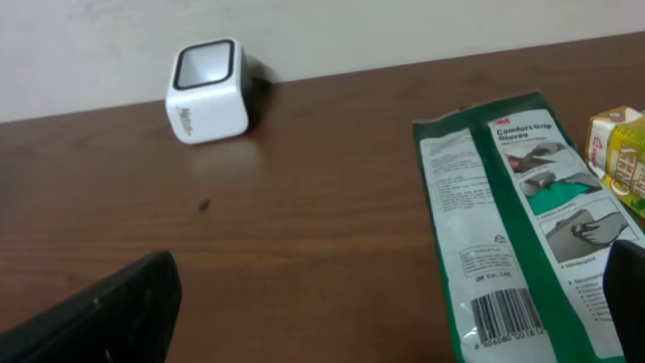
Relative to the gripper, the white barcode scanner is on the left.
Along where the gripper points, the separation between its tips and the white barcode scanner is 38.2 cm.
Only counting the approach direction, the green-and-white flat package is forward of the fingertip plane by 18.0 cm.
